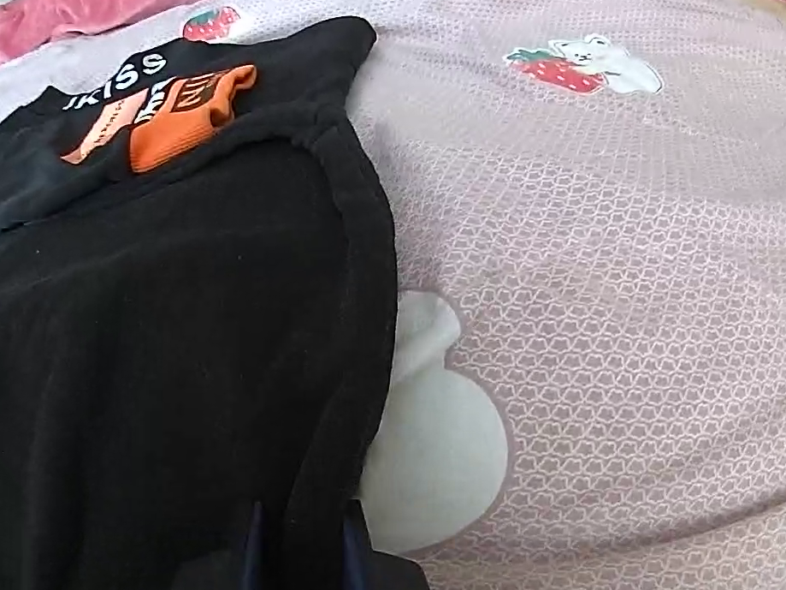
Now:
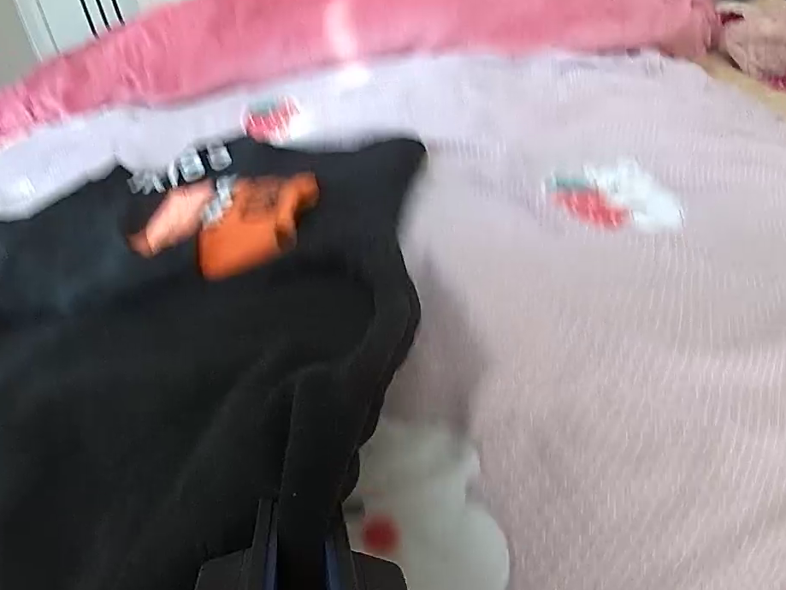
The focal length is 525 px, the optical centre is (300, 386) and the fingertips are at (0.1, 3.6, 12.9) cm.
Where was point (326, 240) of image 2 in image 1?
[265, 117]
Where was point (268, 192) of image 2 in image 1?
[203, 80]
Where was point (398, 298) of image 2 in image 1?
[346, 158]
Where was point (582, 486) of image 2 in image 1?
[588, 348]
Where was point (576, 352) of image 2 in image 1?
[561, 207]
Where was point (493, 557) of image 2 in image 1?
[486, 436]
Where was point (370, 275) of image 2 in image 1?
[315, 143]
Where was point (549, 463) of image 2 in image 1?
[546, 323]
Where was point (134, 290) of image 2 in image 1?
[63, 199]
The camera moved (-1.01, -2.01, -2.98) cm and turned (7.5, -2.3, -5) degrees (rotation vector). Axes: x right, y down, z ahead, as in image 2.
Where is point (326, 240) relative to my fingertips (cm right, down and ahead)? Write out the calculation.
In image 1: (265, 117)
Lens distortion: too large to triangulate
Depth by eye ≈ 26.6 cm
Right of the camera ≈ 1.3 cm
Down from the camera ≈ -7.6 cm
Offset = (right, down, depth) - fingertips = (1.3, -7.6, 26.6) - (0.1, 3.6, 12.9) = (1.2, -11.2, 13.7) cm
Would closing now pinch that exact spot? no
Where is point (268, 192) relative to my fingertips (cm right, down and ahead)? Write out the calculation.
In image 1: (203, 80)
Lens distortion: too large to triangulate
Depth by eye ≈ 31.6 cm
Right of the camera ≈ -2.0 cm
Down from the camera ≈ -12.2 cm
Offset = (right, down, depth) - fingertips = (-2.0, -12.2, 31.6) - (0.1, 3.6, 12.9) = (-2.1, -15.8, 18.7) cm
Would closing now pinch that exact spot? no
